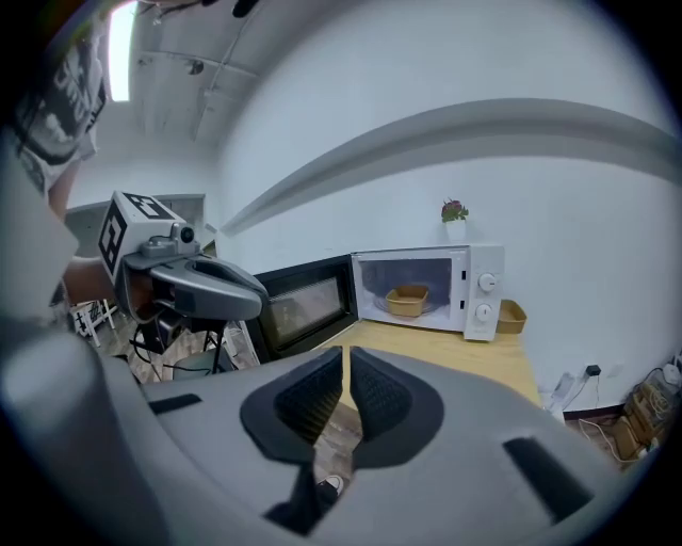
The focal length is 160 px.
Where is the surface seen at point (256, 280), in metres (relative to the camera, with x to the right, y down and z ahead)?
(-0.088, 0.010, 0.153)

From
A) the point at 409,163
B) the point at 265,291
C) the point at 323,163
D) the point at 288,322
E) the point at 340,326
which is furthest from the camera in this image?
the point at 323,163

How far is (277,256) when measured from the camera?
149.1 cm

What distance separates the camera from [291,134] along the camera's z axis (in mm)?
851

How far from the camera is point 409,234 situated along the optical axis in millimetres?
705

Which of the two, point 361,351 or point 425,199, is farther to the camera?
point 425,199

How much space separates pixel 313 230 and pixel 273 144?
77.4cm

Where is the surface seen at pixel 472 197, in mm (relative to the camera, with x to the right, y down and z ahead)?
(520, -293, 506)

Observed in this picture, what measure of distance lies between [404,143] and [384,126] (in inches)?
5.89

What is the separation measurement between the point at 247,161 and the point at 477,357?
2097mm

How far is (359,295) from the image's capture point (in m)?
0.554

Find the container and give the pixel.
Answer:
(408, 301)

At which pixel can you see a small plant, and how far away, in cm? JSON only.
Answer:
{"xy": [455, 214], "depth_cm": 48.6}

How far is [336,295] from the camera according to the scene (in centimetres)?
50.6

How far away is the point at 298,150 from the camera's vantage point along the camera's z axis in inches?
32.78

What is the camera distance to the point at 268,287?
13.42 inches

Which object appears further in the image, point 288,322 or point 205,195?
point 205,195

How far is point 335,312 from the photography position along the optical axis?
50.3 cm

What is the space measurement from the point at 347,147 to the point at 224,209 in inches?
89.40
